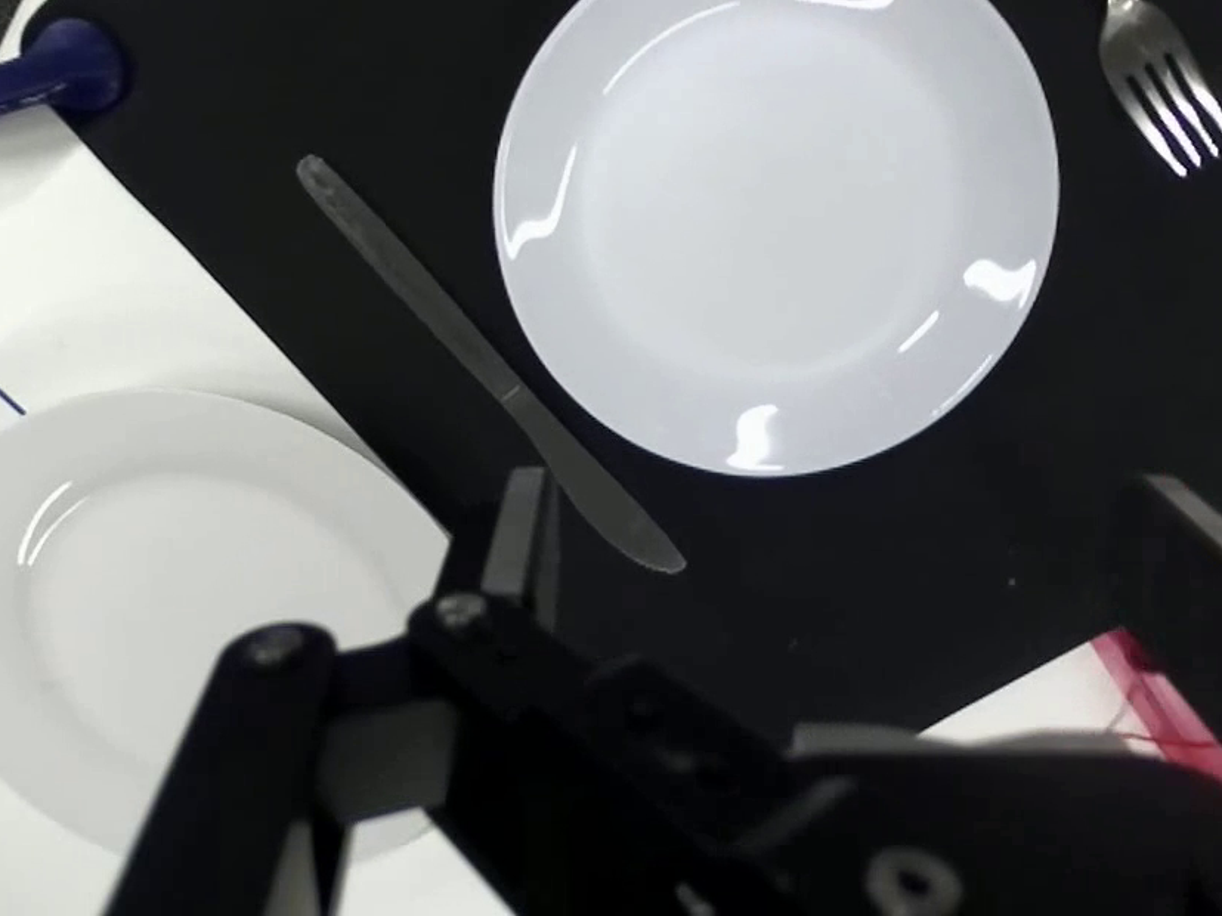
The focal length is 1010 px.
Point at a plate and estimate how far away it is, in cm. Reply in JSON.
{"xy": [779, 209], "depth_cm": 36.1}
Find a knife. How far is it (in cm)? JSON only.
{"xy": [507, 384], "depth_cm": 39.3}
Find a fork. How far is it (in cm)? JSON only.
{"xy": [1123, 8], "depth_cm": 33.2}
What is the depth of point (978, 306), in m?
0.360
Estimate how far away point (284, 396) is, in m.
0.402
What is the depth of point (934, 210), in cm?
35.7
